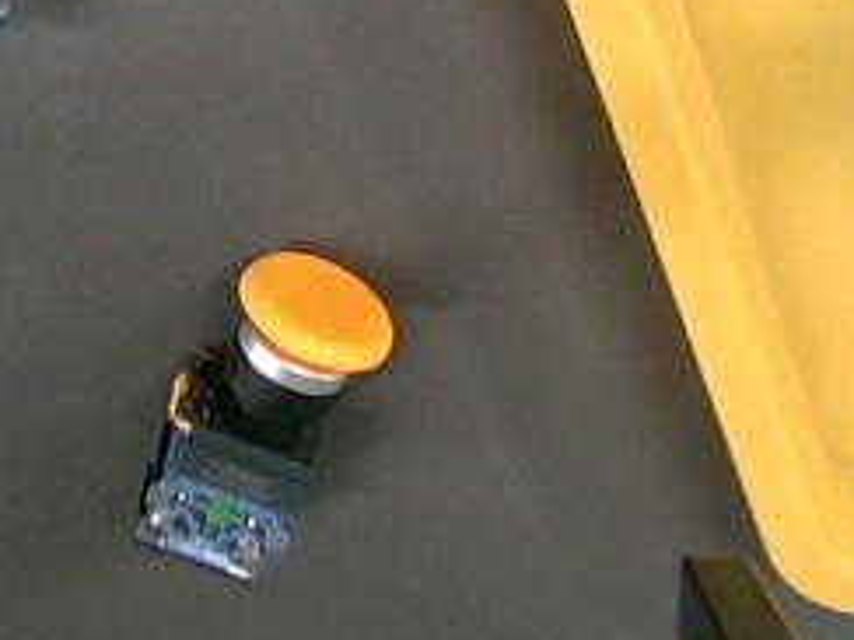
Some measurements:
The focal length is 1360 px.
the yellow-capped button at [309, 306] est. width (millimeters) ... 38
